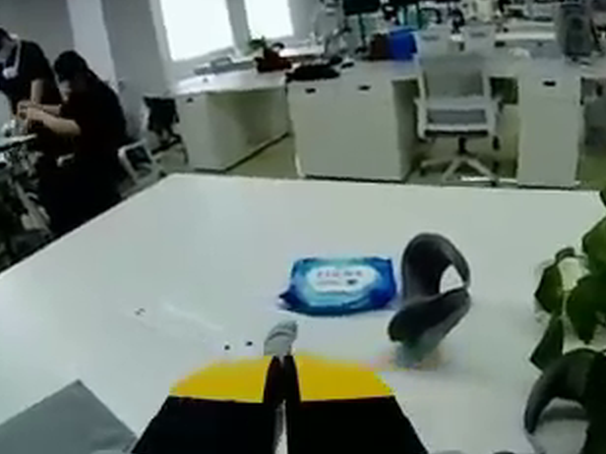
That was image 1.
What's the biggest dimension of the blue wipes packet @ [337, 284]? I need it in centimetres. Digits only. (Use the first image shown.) 17.0
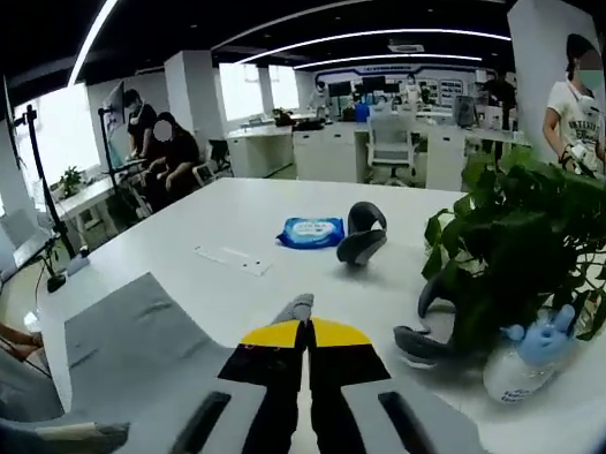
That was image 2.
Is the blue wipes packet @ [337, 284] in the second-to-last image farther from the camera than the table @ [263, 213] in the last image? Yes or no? no
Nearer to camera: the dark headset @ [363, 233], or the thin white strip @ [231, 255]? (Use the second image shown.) dark headset
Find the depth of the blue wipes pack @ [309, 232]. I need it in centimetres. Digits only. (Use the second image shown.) 64.9
